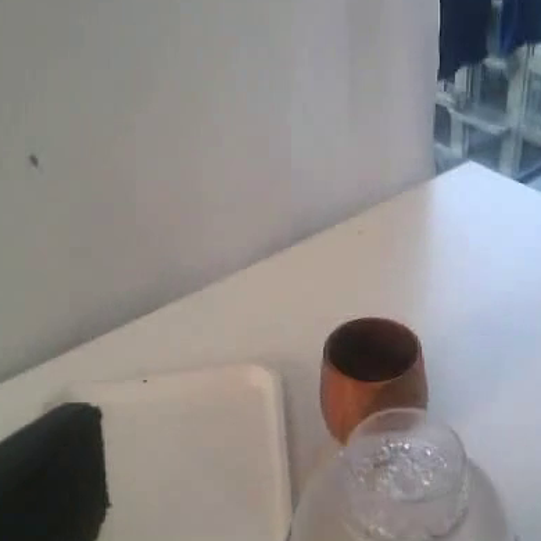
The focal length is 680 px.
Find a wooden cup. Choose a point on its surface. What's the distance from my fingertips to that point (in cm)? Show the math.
Where the fingertips would meet: at (364, 442), depth ≈ 12.0 cm
Wooden cup: at (372, 368), depth ≈ 49.7 cm
Ahead = object depth − fingertip depth = 49.7 − 12.0 = 37.7 cm
Right of the fingertips ≈ 1.1 cm
Down from the fingertips ≈ 4.7 cm
Total distance = √(ahead² + right² + down²) = √(37.7² + 1.1² + 4.7²) = 38.0 cm
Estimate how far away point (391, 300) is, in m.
0.630
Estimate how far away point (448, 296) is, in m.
0.632
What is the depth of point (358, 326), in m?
0.489
